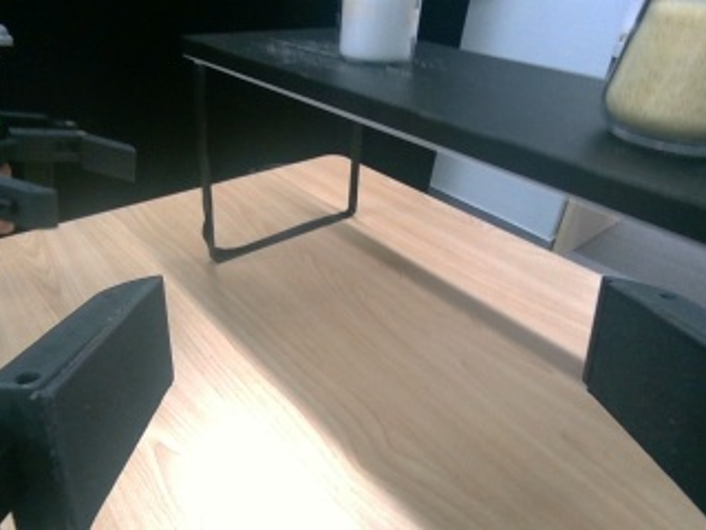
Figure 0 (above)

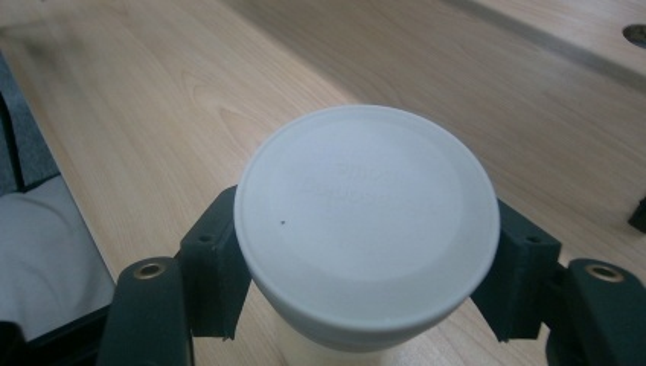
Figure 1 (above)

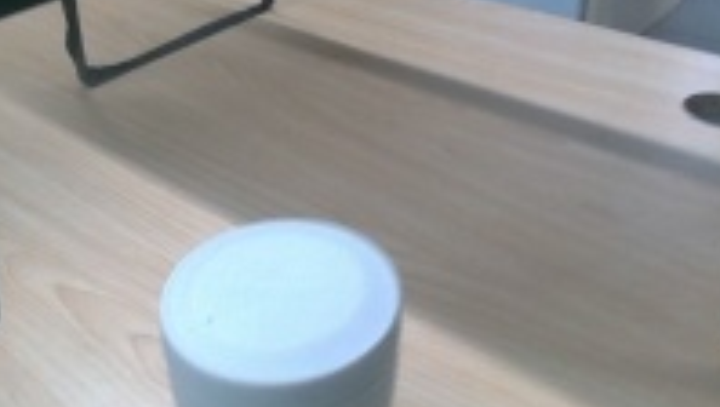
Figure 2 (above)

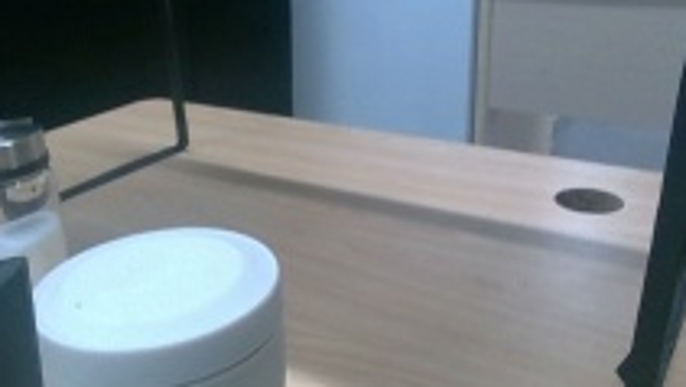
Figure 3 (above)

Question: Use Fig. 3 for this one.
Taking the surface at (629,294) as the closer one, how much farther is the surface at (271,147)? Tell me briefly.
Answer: by 336 mm

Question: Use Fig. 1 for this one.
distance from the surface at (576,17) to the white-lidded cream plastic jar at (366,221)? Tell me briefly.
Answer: Around 699 mm.

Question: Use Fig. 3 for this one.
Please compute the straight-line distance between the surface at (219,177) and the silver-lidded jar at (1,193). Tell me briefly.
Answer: Around 283 mm.

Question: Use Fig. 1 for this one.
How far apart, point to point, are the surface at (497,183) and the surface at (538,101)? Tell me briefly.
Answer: Around 164 mm, point to point.

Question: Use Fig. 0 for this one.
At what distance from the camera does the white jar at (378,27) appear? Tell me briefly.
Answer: Maybe 419 mm.

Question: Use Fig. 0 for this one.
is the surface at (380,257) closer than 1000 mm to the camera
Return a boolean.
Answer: True

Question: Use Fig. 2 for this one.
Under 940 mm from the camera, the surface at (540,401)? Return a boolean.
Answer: True

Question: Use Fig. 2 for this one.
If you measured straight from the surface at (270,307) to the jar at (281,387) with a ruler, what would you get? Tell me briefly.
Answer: 23 mm

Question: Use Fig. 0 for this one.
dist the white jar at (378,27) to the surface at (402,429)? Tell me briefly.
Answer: Approximately 347 mm.

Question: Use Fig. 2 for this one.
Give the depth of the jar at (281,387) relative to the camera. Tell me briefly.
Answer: Roughly 184 mm from the viewpoint.

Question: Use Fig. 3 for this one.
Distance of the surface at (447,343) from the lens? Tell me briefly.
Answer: 429 mm.

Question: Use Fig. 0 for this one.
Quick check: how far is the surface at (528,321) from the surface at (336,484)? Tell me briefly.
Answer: Best guess: 300 mm.

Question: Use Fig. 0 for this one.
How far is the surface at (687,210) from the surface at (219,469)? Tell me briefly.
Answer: Best guess: 336 mm.

